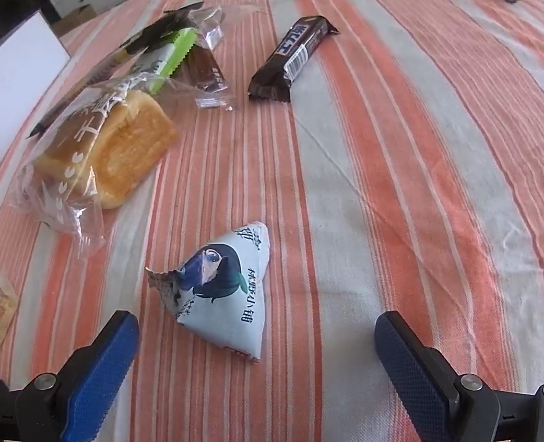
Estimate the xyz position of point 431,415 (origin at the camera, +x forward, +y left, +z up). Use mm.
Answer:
(66, -43, -51)

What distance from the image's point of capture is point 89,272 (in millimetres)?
160

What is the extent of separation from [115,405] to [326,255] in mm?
120

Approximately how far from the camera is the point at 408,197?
14.2 centimetres

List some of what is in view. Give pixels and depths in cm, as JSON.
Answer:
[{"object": "pale blue triangular snack packet", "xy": [223, 288], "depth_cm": 11.0}, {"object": "striped tablecloth", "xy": [465, 194], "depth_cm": 13.5}, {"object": "dark chocolate bar", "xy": [291, 56], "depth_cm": 19.0}]

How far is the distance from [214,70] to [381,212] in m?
0.142

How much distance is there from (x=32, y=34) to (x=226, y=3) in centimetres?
27.0

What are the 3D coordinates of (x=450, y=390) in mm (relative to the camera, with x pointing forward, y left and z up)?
(66, -47, -44)

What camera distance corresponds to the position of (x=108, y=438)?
0.110 metres

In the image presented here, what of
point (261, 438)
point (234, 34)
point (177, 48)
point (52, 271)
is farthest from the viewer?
point (234, 34)

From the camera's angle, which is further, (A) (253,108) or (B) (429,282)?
(A) (253,108)

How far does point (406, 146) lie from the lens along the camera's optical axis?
15.7 centimetres

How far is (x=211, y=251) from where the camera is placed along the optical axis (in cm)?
11.5

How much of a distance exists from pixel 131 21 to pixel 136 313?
1.458ft

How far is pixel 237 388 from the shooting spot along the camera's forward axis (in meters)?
0.115

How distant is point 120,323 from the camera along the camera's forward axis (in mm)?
99

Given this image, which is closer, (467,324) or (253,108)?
(467,324)

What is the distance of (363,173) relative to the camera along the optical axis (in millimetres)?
154
